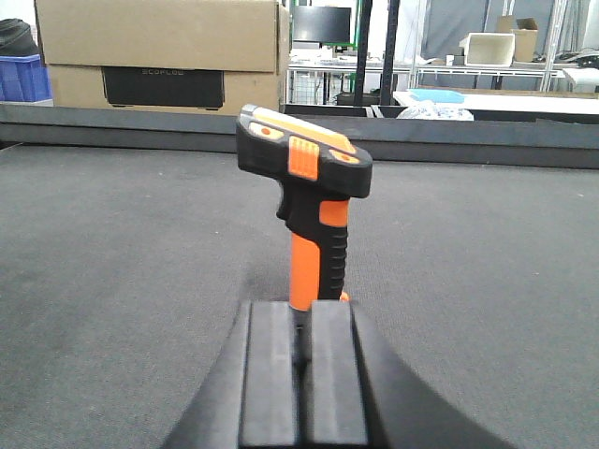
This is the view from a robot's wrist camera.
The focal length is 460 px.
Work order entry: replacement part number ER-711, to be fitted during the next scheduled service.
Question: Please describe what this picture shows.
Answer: The picture shows an orange and black handheld device standing upright on a dark grey surface, with a dark gripper in the foreground and cardboard packaging and other items in the background.

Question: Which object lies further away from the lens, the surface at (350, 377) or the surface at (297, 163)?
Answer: The surface at (297, 163) is deeper.

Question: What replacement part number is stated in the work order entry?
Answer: The replacement part number is ER-711.

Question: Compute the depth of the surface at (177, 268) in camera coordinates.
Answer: The depth is 49.6 centimetres.

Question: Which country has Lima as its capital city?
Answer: Lima is the capital city of Peru.

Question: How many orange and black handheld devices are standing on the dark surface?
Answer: There is one orange and black handheld device on the surface.

